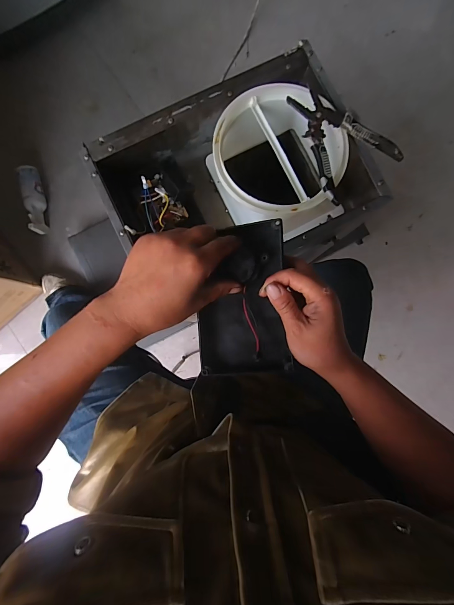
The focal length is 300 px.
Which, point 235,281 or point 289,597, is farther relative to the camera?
point 235,281

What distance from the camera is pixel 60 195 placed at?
3.404ft

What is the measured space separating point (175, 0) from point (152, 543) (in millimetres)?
1632

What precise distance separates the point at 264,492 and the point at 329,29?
160.0 cm

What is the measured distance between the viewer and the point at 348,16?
119.5 centimetres

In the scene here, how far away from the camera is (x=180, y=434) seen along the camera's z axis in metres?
0.357

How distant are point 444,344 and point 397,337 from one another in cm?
17.2

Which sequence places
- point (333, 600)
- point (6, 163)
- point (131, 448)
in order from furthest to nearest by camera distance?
point (6, 163), point (131, 448), point (333, 600)

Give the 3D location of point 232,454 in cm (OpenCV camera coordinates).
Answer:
(0.5, 13.0, 25.6)

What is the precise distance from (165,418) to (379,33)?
5.154 ft

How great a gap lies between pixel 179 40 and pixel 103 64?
0.304 m

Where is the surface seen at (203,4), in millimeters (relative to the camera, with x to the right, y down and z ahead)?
(-88, -1134, 1143)

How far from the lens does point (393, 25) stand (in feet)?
3.818

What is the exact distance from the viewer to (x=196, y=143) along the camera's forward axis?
0.542m

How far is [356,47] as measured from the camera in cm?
115.1

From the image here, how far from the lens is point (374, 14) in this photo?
118.6 centimetres

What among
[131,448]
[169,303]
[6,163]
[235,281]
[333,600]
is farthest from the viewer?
[6,163]

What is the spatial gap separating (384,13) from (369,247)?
37.96 inches

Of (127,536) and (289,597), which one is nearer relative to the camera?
(289,597)

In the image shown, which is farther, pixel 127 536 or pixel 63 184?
pixel 63 184

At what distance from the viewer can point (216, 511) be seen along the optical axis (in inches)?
8.13

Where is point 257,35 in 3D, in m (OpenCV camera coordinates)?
(0.115, -1.007, 1.136)

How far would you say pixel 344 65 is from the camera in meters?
1.150
